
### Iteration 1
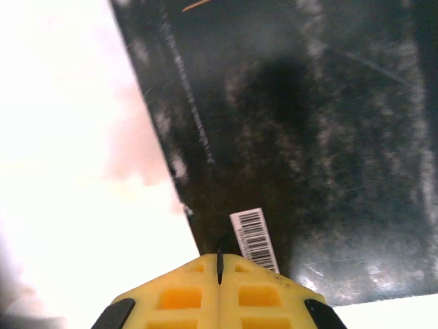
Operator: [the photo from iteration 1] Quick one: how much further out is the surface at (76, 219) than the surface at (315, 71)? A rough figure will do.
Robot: 0.03 meters

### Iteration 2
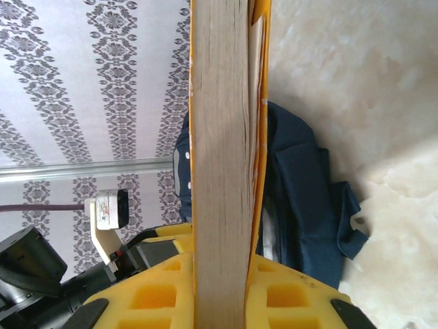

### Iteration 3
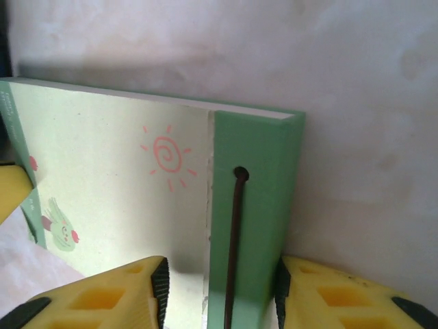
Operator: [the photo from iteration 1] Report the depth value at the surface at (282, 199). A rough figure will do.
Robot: 0.10 meters

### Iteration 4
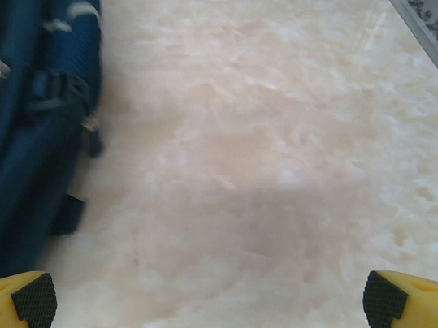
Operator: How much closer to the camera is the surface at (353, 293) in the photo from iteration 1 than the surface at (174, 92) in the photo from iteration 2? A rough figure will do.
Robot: 0.50 meters
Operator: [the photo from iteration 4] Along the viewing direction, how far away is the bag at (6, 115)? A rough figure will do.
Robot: 0.19 meters
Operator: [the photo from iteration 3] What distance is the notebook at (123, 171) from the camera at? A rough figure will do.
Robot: 0.10 meters
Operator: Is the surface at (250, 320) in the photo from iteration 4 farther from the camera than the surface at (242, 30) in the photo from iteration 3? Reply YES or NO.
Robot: YES
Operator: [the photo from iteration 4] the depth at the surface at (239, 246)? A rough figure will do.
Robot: 0.23 meters
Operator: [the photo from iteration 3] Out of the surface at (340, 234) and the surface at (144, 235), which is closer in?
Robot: The surface at (340, 234)
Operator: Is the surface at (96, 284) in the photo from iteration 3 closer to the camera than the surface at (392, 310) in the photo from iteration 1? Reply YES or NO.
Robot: YES
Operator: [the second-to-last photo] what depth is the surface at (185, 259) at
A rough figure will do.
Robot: 0.09 meters
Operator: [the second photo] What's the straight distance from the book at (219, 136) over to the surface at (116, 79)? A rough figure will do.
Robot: 0.54 meters
